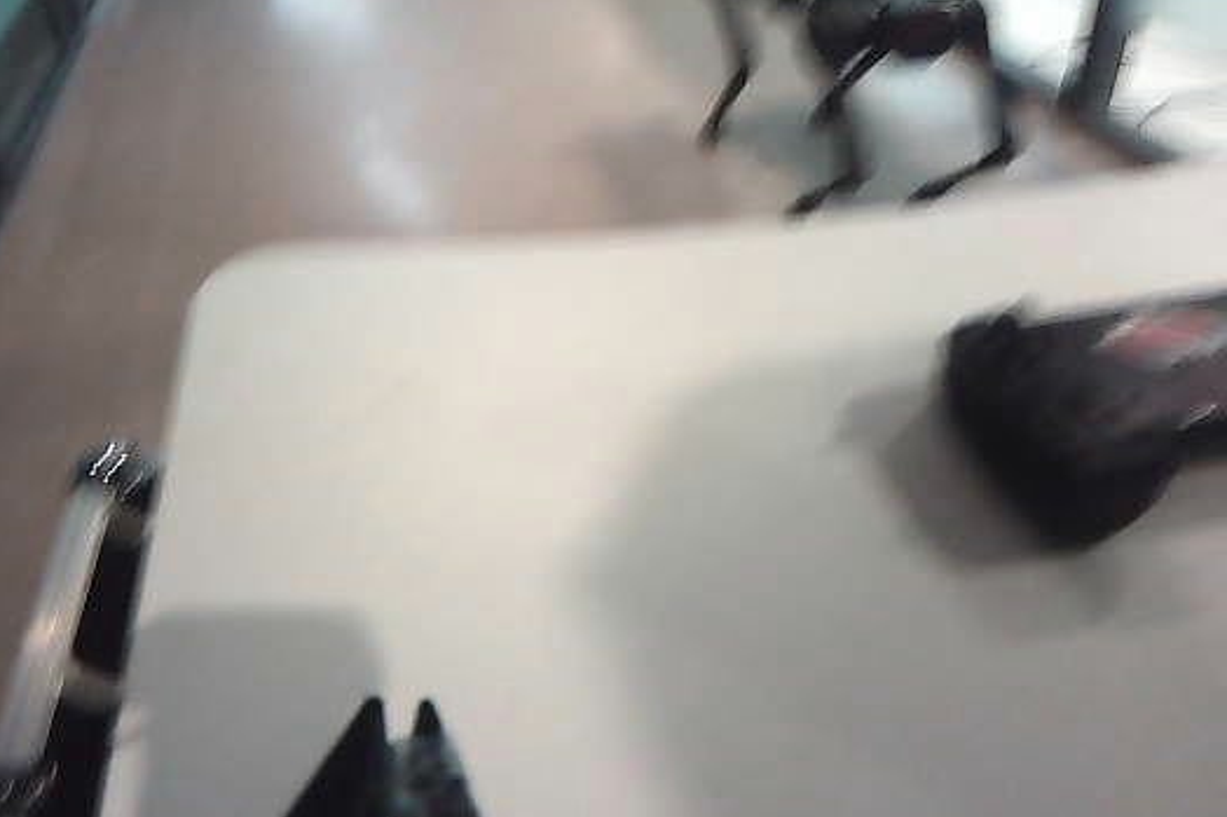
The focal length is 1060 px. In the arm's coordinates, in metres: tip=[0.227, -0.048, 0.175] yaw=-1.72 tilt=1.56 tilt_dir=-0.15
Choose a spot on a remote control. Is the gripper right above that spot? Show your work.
Remote control: pixel (1087, 417)
Going straight down, the gripper lands: below the picture
Offset right in the picture ≈ 0.216 m
Offset up in the picture ≈ 0.272 m
Picture right, in the arm's axes = (cos(yaw), sin(yaw)) = (cos(-1.72), sin(-1.72)) = (-0.149, -0.989)
Picture up, in the arm's axes = (-sin(yaw), cos(yaw)) = (0.989, -0.149)
Move = offset right × picture right + offset up × picture up = 0.216 × (-0.149, -0.989) + 0.272 × (0.989, -0.149) = (0.237, -0.254) m
Goal = tip + move = (0.227, -0.048) + (0.237, -0.254) = (0.464, -0.302) m
Length of the move = √(0.237² + (-0.254)²) = 0.347 m
Lined up (within 0.02 m)? 0.347 ≥ 0.02, so no
